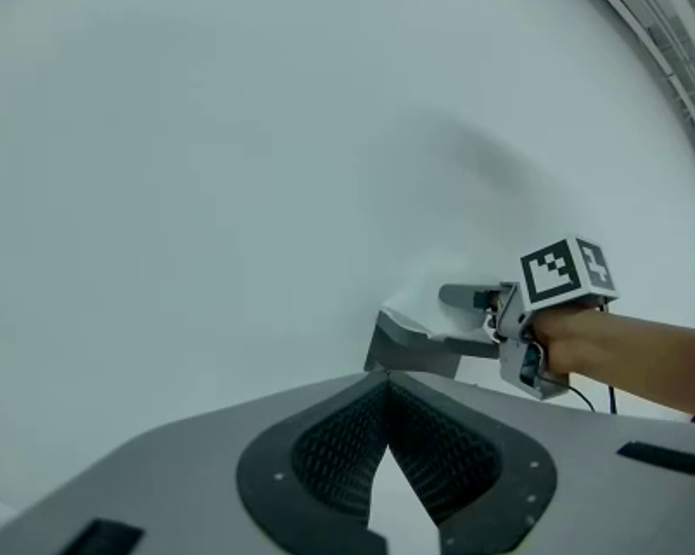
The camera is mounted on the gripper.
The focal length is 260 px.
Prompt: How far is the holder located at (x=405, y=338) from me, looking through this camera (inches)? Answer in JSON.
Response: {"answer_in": 13.7}

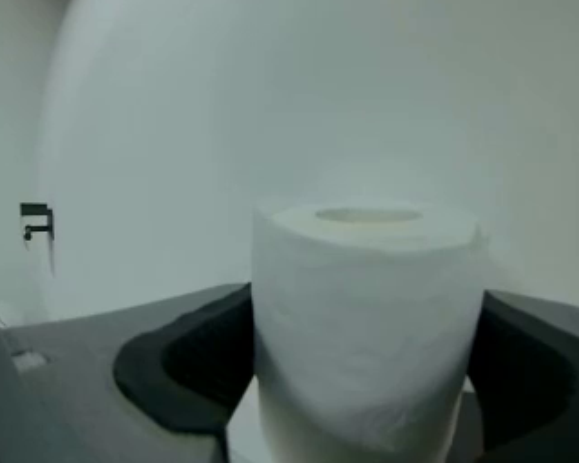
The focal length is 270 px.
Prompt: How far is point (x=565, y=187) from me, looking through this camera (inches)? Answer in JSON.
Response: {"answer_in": 3.4}

